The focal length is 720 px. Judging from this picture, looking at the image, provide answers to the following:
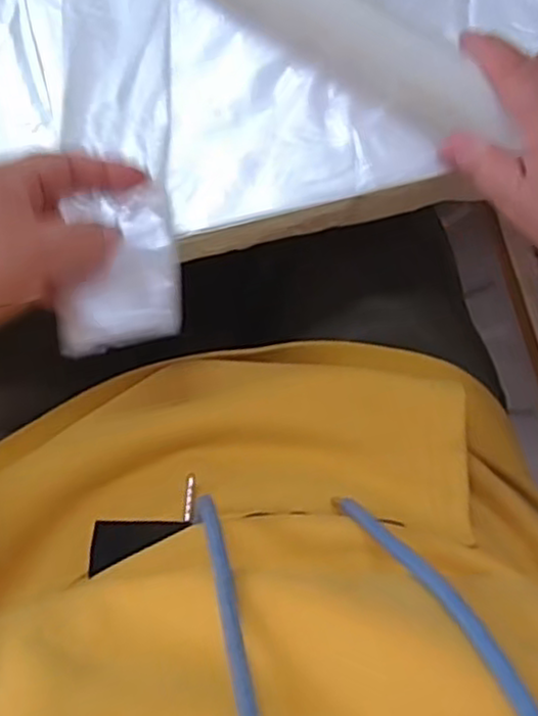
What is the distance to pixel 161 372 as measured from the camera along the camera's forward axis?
0.43 metres

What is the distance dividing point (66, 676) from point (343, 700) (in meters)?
0.08

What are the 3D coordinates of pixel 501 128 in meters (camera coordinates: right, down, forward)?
(0.120, -0.120, 0.372)

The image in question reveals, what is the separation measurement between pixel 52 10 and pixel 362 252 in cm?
26.0

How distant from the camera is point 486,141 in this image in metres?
0.38

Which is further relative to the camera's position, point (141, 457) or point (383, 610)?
point (141, 457)

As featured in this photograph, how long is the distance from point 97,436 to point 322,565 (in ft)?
0.51

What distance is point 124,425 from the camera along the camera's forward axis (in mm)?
410

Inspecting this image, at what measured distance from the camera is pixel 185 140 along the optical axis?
390 millimetres

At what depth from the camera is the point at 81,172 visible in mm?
344

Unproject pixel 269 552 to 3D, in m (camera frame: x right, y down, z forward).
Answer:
(-0.001, 0.078, 0.316)

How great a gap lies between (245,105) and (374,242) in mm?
155

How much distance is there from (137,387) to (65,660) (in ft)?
0.68

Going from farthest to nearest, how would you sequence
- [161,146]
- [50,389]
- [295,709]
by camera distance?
[50,389] → [161,146] → [295,709]

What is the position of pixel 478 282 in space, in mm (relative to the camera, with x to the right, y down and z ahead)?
(261, -99, 931)

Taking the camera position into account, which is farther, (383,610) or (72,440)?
(72,440)

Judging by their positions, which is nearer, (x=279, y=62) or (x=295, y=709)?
(x=295, y=709)

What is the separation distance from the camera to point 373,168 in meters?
0.40

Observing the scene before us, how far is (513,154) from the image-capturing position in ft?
1.22

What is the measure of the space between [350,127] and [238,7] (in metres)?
0.10

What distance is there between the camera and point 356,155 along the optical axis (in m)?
0.40

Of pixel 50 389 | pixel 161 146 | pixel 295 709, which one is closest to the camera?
pixel 295 709

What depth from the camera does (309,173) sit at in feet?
1.29
